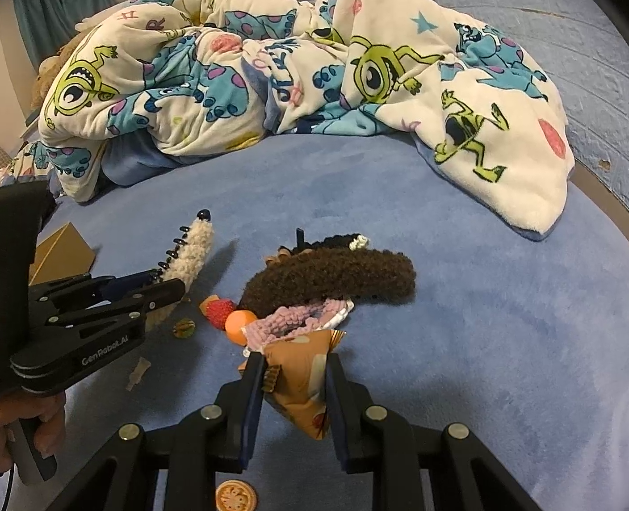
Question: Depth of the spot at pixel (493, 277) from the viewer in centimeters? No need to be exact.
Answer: roughly 18 cm

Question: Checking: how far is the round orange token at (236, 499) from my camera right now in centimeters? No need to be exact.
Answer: roughly 10 cm

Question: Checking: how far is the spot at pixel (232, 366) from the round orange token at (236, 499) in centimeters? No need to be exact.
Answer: roughly 9 cm

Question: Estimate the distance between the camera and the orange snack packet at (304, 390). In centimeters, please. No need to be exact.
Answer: roughly 10 cm

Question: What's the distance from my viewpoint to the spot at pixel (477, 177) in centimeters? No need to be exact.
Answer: roughly 24 cm

